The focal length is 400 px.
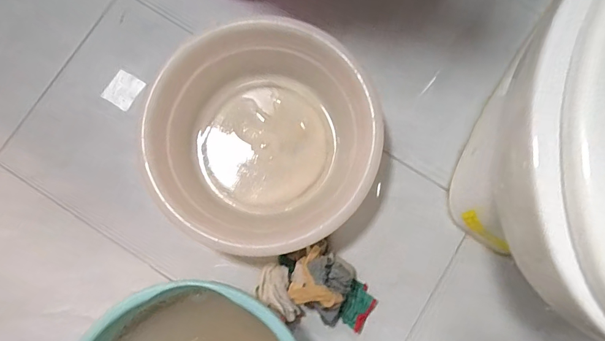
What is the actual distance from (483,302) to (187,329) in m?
0.509

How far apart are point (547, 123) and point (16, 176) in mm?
812

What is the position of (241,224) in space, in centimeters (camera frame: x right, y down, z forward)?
(-10.5, 9.2, 69.3)

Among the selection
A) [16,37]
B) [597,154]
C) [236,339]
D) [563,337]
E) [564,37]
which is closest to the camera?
[597,154]

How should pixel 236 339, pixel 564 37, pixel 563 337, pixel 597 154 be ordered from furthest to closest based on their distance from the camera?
pixel 563 337
pixel 236 339
pixel 564 37
pixel 597 154

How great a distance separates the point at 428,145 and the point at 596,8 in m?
0.404

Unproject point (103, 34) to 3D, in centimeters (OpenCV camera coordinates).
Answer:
(-38.4, -26.4, 77.8)

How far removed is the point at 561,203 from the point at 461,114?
1.497ft

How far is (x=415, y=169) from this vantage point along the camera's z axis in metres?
0.739

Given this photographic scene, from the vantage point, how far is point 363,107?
2.114 ft

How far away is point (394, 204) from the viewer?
0.740 meters

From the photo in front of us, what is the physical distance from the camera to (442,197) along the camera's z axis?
73.4cm

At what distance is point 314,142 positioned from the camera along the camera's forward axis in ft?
2.450

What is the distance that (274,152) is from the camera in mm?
746

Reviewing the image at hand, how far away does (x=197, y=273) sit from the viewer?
752mm

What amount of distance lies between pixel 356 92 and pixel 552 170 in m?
0.353

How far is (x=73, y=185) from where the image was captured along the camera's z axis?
73.6 centimetres

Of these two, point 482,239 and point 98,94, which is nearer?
point 482,239

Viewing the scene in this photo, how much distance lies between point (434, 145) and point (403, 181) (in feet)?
0.305

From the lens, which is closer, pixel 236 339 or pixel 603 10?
pixel 603 10

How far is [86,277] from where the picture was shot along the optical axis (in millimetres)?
769

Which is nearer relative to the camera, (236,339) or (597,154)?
(597,154)

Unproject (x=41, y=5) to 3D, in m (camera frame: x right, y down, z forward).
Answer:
(-0.676, -0.428, 1.042)
